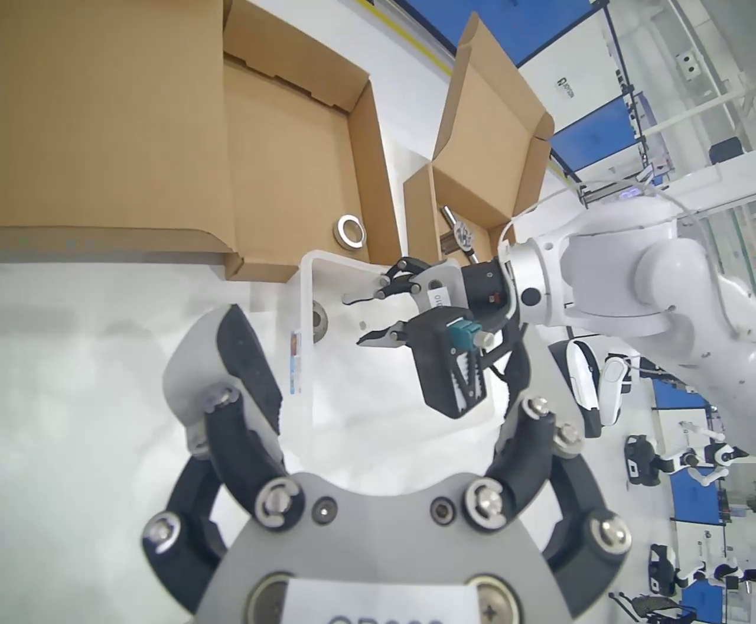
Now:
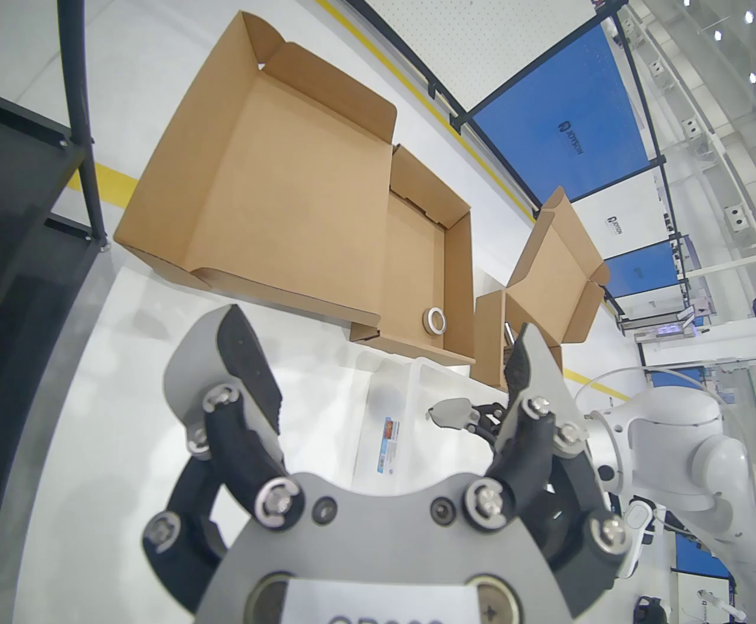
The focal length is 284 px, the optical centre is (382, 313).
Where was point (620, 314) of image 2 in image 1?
[582, 188]
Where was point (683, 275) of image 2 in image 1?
[639, 134]
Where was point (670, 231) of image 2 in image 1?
[622, 87]
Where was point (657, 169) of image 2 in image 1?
[602, 18]
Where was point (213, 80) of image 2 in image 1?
out of view
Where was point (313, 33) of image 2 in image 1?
out of view
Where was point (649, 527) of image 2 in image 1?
[626, 378]
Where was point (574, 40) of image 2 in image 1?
out of view
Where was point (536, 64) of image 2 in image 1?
out of view
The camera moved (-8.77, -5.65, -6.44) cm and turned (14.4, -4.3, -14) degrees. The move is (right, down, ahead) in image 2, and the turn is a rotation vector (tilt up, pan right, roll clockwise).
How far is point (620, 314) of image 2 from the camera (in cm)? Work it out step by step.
In image 1: (582, 188)
Lens distortion: too large to triangulate
Estimated depth ~ 427.7 cm
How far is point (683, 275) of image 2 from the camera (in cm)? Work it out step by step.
In image 1: (639, 134)
Lens distortion: too large to triangulate
Estimated depth ~ 328.0 cm
